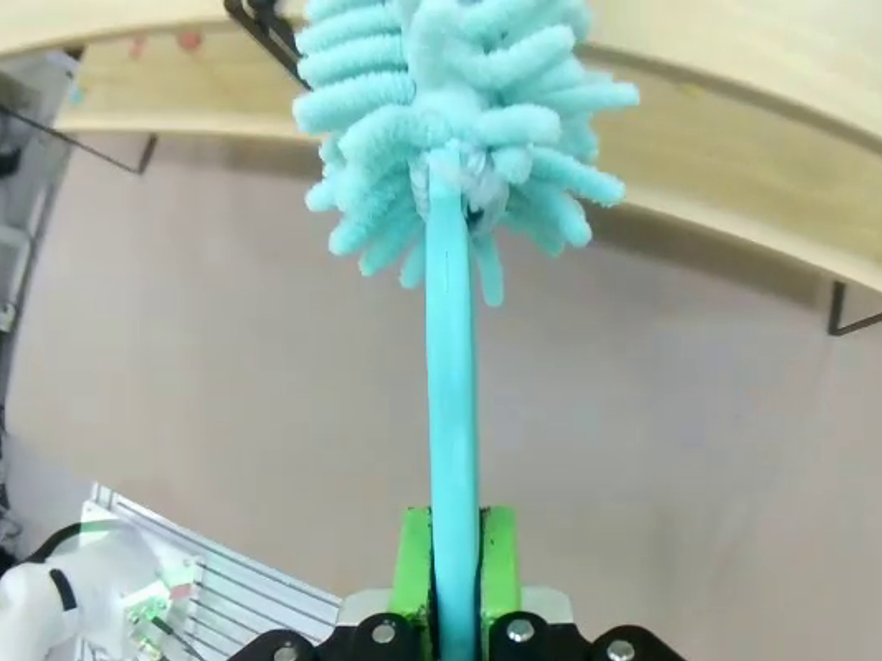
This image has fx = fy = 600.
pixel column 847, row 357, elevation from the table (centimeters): 0
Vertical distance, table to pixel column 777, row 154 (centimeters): 16
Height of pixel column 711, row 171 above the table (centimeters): 16
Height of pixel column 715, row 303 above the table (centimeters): 0
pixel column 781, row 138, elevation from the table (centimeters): 16
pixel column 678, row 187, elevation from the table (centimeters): 16
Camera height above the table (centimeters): 55
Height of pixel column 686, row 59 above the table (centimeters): 34
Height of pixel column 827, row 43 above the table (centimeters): 34
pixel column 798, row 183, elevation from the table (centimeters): 16
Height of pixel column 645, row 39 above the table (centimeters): 34
